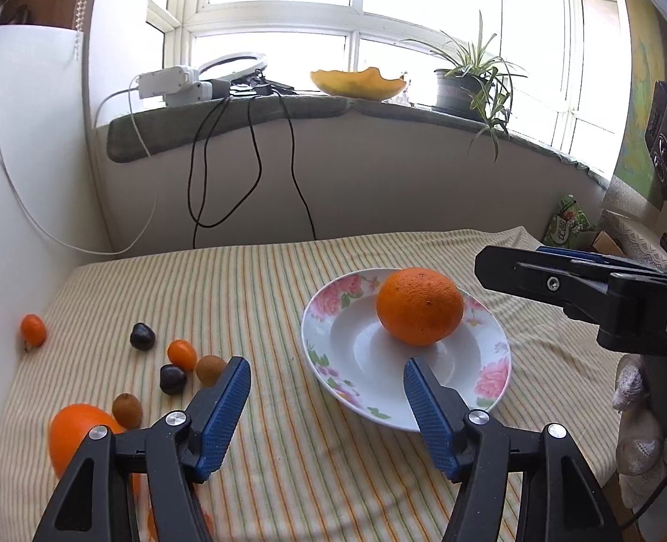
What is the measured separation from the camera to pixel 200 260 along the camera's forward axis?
0.336 m

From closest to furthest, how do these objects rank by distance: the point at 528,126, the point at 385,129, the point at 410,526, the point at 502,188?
1. the point at 410,526
2. the point at 385,129
3. the point at 502,188
4. the point at 528,126

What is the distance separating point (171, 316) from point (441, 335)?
0.839 feet

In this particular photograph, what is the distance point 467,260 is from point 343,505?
1.156ft

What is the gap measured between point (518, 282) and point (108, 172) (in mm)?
570

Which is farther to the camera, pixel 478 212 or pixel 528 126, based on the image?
pixel 528 126

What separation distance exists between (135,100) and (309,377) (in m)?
0.577

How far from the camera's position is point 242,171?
0.438 m

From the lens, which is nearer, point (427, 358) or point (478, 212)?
point (427, 358)

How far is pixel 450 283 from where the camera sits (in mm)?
228

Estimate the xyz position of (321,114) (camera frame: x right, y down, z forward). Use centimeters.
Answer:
(-1.9, -26.1, 42.9)

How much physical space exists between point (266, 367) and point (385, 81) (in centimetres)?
48.2

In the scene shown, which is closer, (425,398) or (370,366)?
(425,398)

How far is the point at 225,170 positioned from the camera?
42.8 cm

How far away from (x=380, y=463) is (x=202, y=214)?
44.5 cm

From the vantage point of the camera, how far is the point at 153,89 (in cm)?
36.2

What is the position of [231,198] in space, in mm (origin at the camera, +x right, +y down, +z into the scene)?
(-171, -124, 453)

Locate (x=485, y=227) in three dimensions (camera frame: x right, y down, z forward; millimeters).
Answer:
(397, -118, 671)

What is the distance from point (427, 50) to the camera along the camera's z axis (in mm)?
1015

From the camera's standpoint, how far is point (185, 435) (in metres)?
0.065

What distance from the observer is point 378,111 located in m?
0.451

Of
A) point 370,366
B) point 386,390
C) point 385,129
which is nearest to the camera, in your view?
point 386,390

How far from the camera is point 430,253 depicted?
15.45 inches
